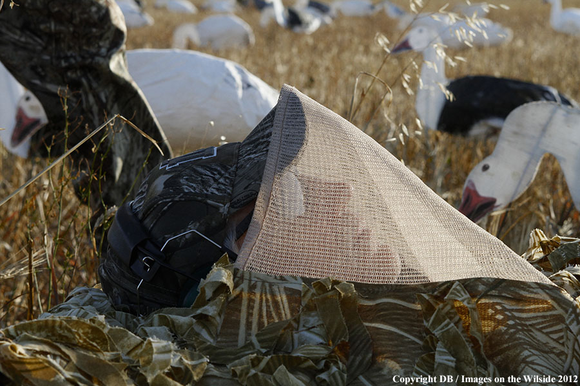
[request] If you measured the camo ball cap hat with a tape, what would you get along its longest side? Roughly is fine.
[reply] It's 0.3 meters long.
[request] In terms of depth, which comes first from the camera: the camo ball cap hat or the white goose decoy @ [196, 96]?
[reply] It's the camo ball cap hat.
